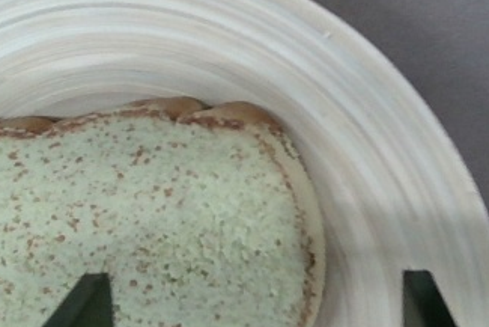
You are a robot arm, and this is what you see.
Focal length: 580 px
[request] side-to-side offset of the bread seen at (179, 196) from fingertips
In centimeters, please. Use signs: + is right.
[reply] -3.1
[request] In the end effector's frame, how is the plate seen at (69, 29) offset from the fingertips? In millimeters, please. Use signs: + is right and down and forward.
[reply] [-76, -71, 70]
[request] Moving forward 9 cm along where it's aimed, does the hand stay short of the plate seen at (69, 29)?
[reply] no
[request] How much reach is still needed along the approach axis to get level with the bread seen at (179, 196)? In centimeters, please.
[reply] 5.1
